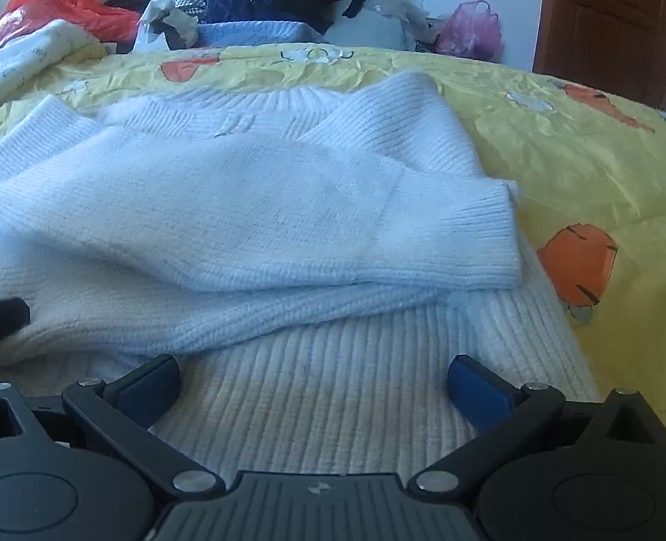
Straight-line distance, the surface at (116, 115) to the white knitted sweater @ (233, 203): 227 millimeters.
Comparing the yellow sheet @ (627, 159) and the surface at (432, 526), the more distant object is the yellow sheet @ (627, 159).
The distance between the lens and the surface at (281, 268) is 156 millimeters.
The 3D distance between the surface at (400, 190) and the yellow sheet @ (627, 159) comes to 271 millimeters.
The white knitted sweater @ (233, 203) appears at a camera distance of 196 millimeters.
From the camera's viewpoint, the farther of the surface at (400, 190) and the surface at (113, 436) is the surface at (400, 190).
